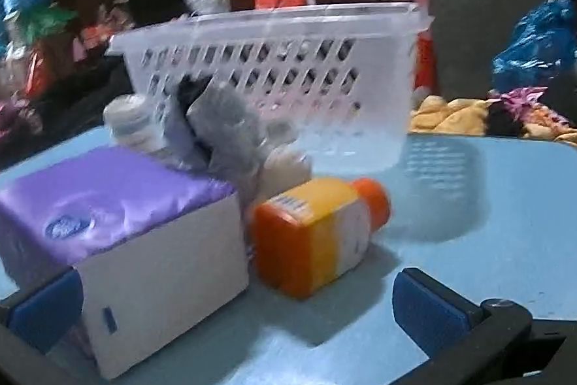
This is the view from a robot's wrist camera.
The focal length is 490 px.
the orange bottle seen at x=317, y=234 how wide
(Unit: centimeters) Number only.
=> 5.4
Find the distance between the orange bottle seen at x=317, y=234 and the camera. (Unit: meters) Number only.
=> 0.236
